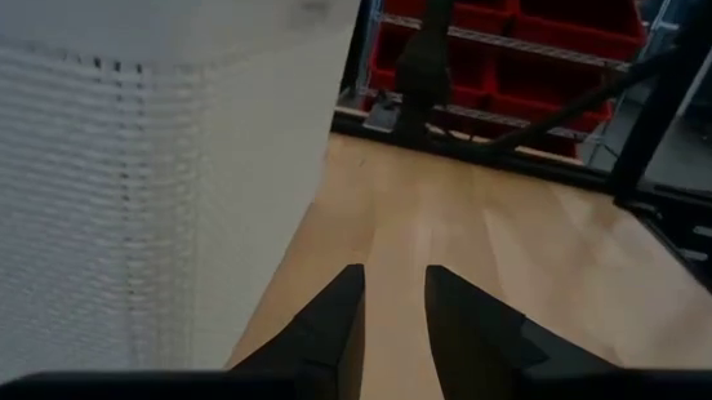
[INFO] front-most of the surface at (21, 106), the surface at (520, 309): The surface at (21, 106)
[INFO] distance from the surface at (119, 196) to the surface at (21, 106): 1.3 inches
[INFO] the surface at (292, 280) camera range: 13.7 inches
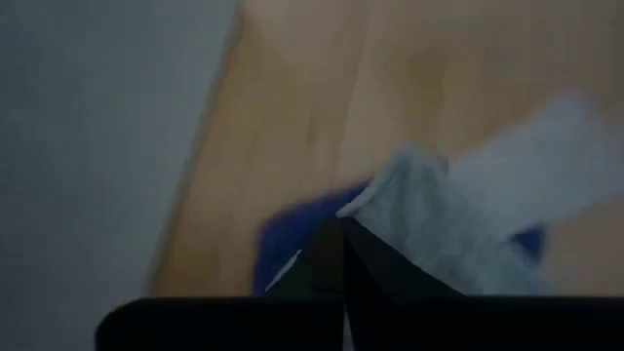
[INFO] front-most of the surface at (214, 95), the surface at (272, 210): The surface at (272, 210)
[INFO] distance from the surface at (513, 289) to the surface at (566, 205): 1.5 inches
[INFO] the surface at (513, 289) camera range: 4.2 inches
